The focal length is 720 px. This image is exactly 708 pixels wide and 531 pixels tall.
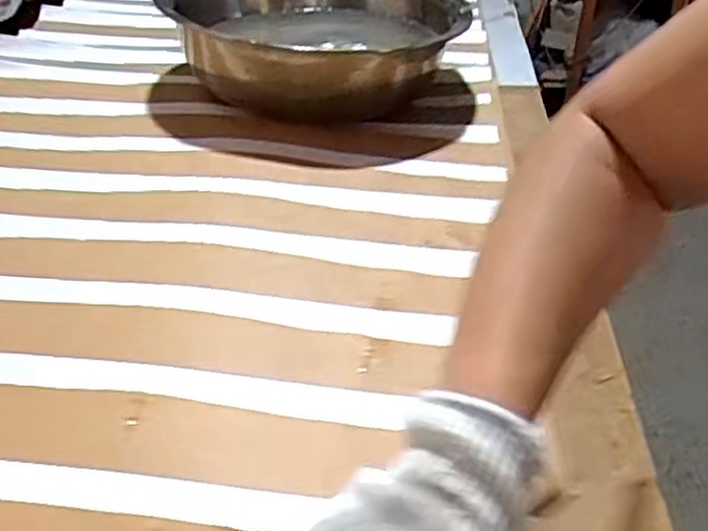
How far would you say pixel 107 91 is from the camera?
0.925m

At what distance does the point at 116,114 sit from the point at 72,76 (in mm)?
155

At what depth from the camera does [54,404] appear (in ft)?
1.591

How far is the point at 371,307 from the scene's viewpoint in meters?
0.573

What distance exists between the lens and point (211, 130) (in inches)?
31.65

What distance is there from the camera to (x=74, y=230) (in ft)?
2.136

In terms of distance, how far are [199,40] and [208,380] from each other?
462 mm

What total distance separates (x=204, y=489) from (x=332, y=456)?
0.284 feet

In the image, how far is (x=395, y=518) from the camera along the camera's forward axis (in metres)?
0.293

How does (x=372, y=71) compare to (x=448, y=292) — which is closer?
(x=448, y=292)

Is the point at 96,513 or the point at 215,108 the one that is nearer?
the point at 96,513

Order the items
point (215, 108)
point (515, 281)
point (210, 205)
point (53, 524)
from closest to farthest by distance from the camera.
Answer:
point (515, 281) → point (53, 524) → point (210, 205) → point (215, 108)

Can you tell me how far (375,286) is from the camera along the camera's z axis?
60.6cm

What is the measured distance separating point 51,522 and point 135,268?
240 millimetres

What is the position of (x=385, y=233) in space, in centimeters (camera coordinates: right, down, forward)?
(2.9, -3.0, 67.0)

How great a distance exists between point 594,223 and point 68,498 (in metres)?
0.332

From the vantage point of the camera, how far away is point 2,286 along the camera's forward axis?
0.585m

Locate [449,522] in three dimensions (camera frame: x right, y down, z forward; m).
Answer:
(0.038, 0.103, 0.291)

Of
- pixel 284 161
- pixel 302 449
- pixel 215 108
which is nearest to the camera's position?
pixel 302 449

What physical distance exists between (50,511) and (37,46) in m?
0.813

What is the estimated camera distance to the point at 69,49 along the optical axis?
1.047m

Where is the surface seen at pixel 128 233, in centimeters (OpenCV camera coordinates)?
(-20.2, -2.9, 64.6)

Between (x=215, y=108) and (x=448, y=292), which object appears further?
(x=215, y=108)
